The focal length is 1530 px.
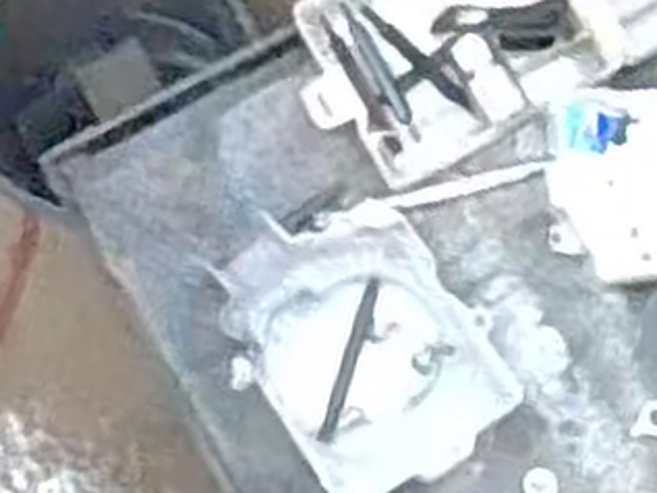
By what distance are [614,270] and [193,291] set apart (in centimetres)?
16.2

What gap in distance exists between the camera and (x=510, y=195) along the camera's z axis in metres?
0.606

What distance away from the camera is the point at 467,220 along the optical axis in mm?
604

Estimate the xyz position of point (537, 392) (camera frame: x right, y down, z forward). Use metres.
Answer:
(0.080, 0.056, 0.587)

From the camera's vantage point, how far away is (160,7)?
54.25 inches

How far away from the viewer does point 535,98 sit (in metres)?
0.605

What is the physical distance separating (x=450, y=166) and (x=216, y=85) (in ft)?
0.343

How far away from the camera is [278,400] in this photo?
573mm

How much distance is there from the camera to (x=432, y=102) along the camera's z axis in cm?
60.8

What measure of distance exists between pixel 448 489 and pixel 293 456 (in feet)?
0.195

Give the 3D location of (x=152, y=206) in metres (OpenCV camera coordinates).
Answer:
(-0.068, -0.016, 0.609)

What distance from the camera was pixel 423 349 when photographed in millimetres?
588

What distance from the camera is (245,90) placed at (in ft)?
2.064

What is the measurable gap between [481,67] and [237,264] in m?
0.124

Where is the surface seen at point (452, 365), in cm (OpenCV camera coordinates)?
(4.8, 4.5, 58.7)

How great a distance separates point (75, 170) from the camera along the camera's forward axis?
2.024ft
